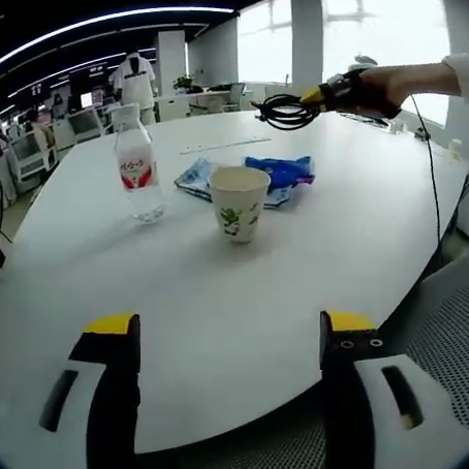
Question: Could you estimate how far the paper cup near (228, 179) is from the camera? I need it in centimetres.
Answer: Maybe 27.9 centimetres.

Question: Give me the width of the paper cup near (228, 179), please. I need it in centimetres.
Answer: Roughly 5.9 centimetres.

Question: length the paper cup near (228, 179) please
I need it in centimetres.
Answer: Best guess, 9.0 centimetres.

